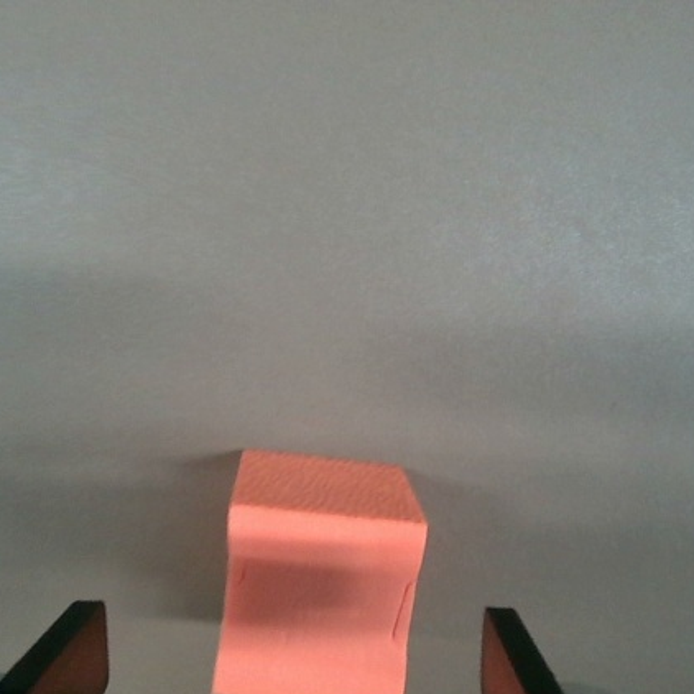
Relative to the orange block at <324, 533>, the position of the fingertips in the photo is lower.
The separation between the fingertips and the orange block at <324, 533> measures 2.9 cm.
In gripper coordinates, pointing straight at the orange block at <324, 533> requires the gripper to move up.
